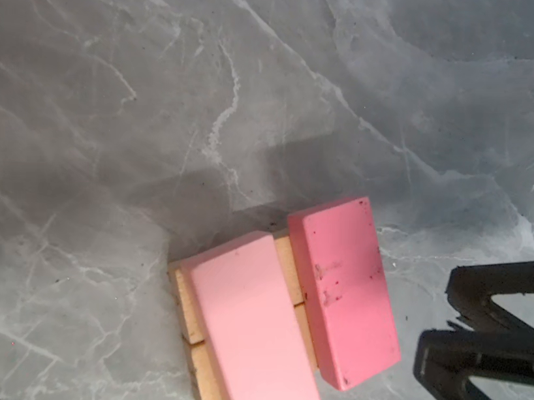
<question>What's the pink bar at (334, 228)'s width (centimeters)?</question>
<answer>3.1 centimeters</answer>
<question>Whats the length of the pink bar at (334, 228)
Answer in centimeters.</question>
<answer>6.2 centimeters</answer>
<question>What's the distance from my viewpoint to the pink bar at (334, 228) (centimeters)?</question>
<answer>15.6 centimeters</answer>
